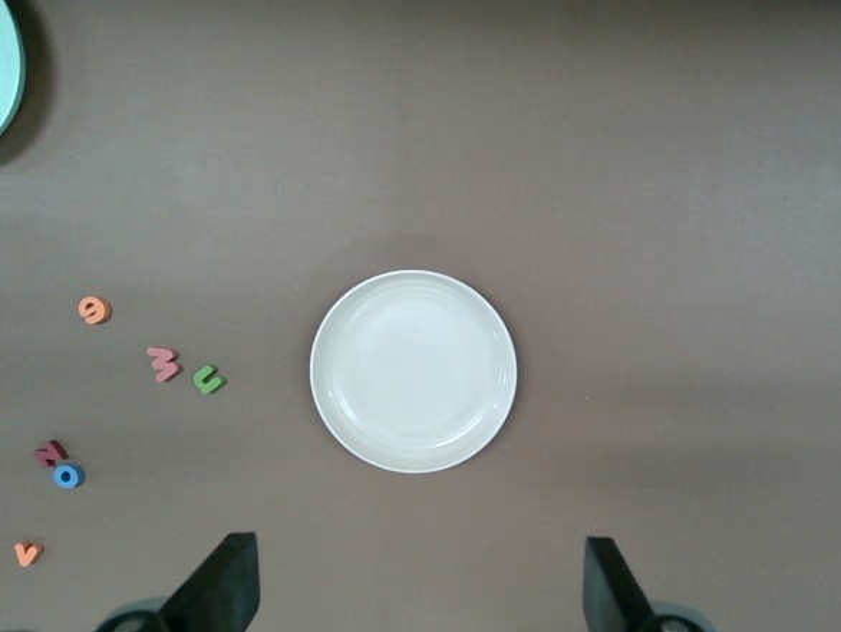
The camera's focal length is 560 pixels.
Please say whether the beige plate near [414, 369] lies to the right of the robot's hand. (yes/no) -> no
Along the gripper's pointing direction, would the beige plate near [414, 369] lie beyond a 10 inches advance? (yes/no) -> yes
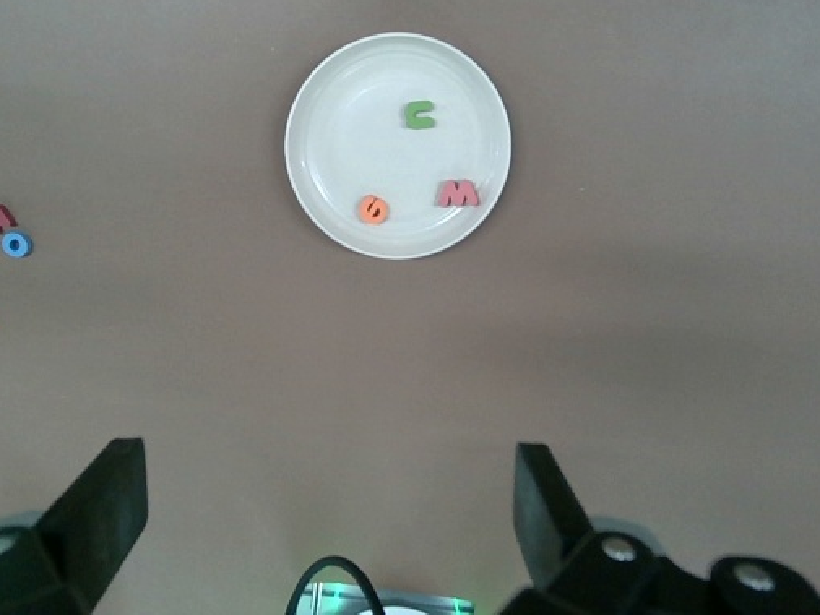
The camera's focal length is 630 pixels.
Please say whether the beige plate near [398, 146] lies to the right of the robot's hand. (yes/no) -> yes
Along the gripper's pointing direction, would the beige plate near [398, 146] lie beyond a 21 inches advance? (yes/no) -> no
